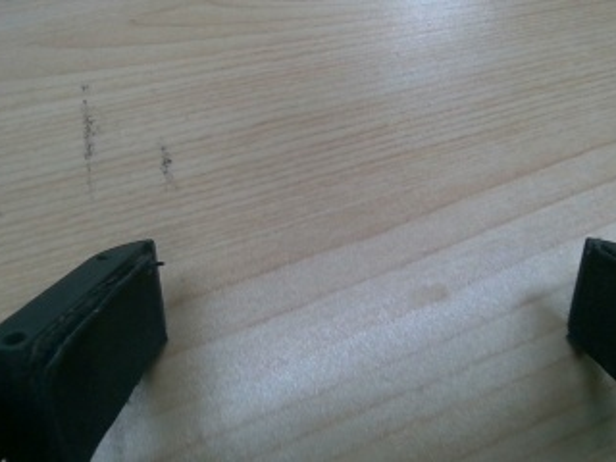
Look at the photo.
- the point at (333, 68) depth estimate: 13.3 cm
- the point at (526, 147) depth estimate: 11.7 cm
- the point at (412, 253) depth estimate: 10.4 cm
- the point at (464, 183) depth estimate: 11.2 cm
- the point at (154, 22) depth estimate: 14.7 cm
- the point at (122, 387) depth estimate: 7.2 cm
